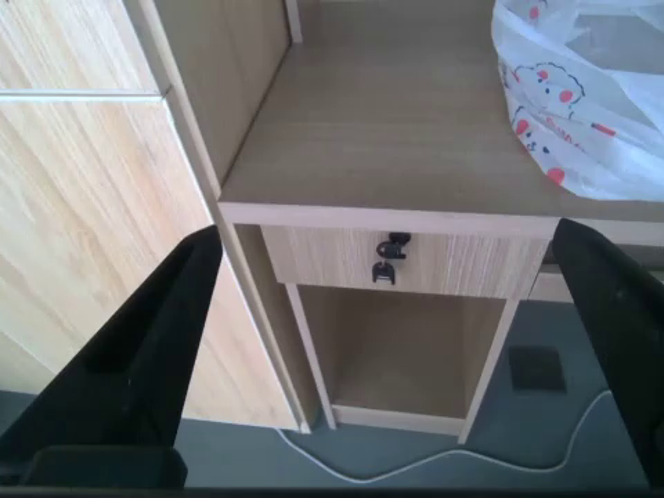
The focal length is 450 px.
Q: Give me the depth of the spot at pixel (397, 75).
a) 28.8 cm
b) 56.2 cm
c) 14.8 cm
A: b
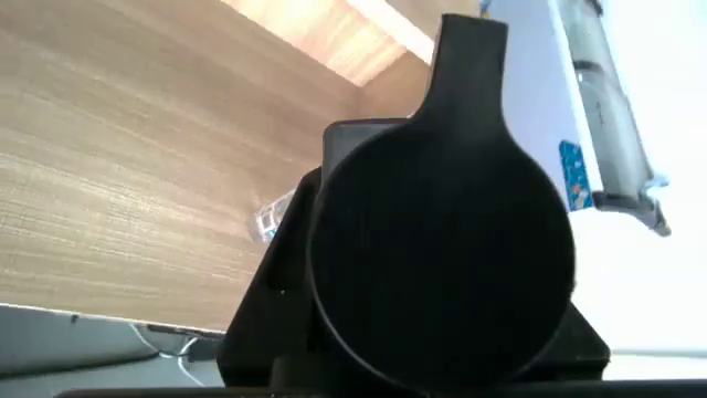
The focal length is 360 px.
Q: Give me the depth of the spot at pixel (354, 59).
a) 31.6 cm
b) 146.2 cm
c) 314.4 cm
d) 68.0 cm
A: d
